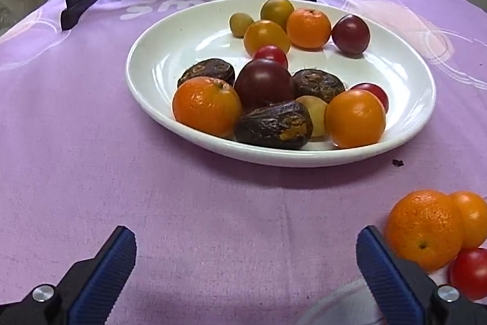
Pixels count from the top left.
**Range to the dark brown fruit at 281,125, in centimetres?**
15.3

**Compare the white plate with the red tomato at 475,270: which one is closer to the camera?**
red tomato

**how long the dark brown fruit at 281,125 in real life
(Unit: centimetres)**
4.0

